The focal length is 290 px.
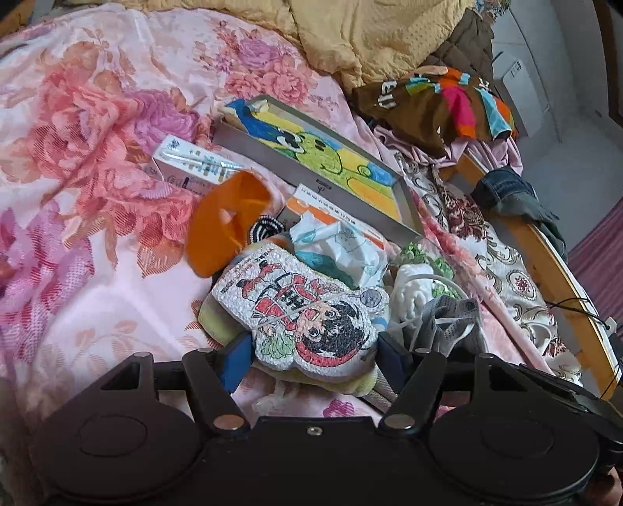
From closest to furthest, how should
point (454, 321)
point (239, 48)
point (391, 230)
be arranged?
point (454, 321) → point (391, 230) → point (239, 48)

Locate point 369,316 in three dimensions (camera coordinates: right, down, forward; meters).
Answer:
(0.029, 0.025, 0.150)

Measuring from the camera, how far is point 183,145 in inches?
9.83

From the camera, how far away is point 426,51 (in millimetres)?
718

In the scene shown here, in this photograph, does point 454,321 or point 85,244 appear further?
point 454,321

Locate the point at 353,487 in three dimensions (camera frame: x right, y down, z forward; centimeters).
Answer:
(0.7, 4.0, 4.2)

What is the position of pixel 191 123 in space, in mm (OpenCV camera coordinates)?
(-157, -185, 313)

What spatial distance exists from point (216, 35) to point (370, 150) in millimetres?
485

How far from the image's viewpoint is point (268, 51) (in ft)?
1.971

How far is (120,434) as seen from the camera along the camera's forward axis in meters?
0.048

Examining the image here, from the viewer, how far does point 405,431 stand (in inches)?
2.23

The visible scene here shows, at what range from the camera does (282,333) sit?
0.145m

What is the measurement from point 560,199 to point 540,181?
0.299m

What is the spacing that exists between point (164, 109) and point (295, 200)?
0.710ft

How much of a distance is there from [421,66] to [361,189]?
633 mm

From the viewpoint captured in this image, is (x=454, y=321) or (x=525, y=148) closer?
(x=454, y=321)

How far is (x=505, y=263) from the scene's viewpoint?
1.737 ft

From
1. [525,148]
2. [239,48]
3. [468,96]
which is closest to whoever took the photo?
[239,48]

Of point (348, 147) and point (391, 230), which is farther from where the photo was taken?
point (348, 147)

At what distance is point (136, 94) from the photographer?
241 mm

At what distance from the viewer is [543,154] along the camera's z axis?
215.4cm

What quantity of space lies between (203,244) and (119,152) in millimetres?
159
